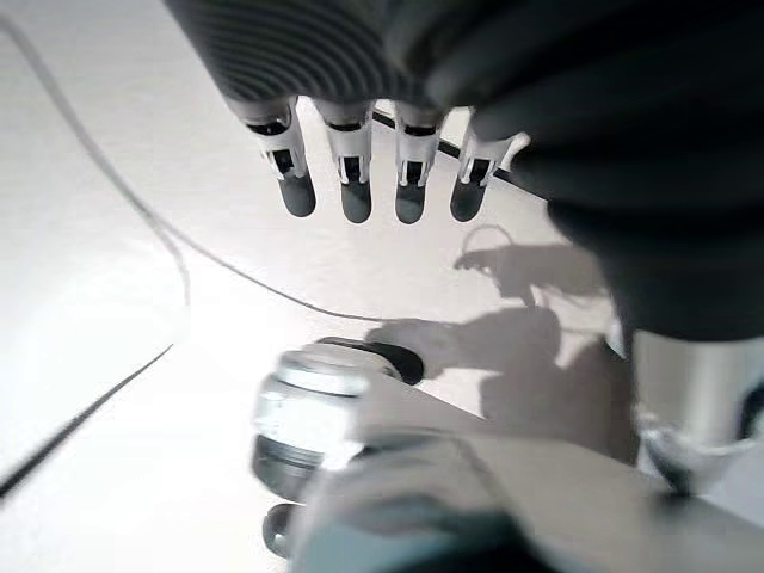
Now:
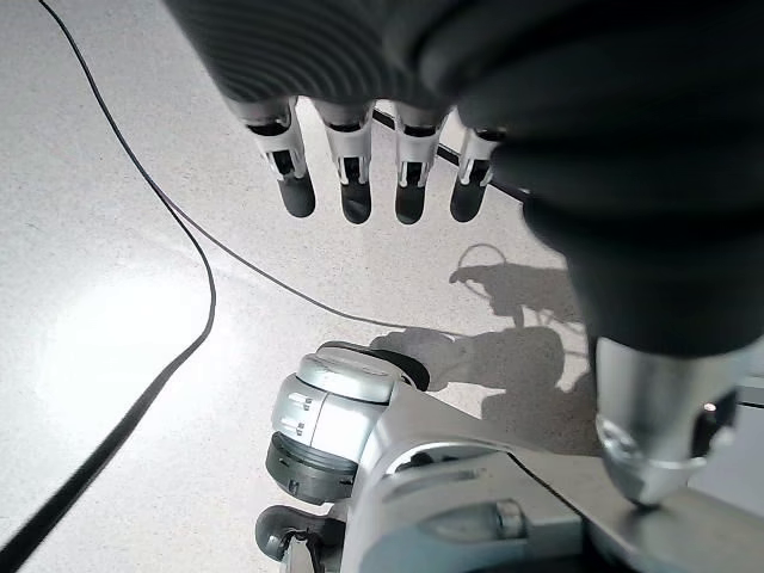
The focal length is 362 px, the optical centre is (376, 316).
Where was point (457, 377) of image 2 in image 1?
[453, 363]
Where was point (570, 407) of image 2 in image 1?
[569, 385]
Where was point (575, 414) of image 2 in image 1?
[576, 392]
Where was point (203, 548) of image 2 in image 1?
[215, 550]
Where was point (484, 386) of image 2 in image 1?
[481, 369]
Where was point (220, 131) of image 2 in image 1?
[192, 134]
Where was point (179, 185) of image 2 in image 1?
[156, 193]
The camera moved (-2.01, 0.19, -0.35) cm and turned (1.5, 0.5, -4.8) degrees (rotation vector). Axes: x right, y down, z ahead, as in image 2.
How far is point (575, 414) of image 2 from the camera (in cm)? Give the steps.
Same point in image 1: (576, 392)
Lens distortion: small
Corrected for the turn = (576, 392) rotated by (-1.5, -0.5, 4.8) degrees = (566, 418)
Shift in x = 566 − 575 = -9 px, too small to triangulate
Estimated depth ≈ 66.6 cm
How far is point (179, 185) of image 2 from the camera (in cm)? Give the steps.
Same point in image 1: (156, 193)
Lens distortion: small
Corrected for the turn = (156, 193) rotated by (-1.5, -0.5, 4.8) degrees = (164, 185)
Shift in x = 164 − 179 = -15 px
Pixels from centre = 164 − 376 = -212 px
Depth = (focal length × move right − pixels from centre × move ahead) / shift = (362 × (-2.01) − (-212) × (-0.35)) / (-15) = (-727.62 − 74.2) / (-15) = -801.82 / (-15) = 53.5 cm
